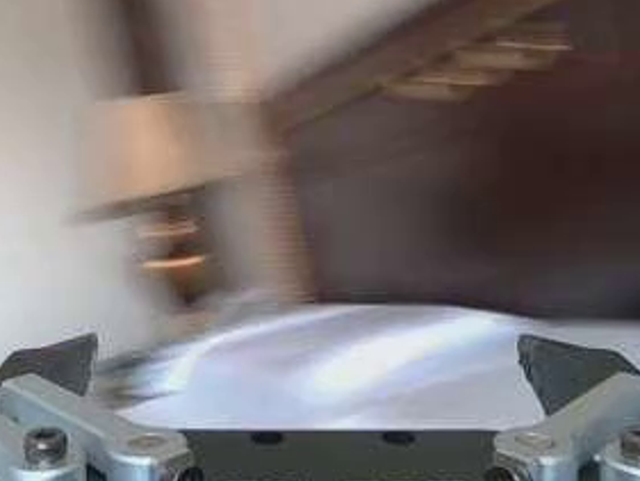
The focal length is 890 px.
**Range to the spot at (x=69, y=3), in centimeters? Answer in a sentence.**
Measured from the camera, the spot at (x=69, y=3) is 370.3 cm away.

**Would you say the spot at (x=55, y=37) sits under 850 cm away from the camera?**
Yes.

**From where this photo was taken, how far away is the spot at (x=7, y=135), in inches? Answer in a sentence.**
Relative to the camera, the spot at (x=7, y=135) sits at a depth of 142.5 in.

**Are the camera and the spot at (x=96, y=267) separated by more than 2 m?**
Yes.

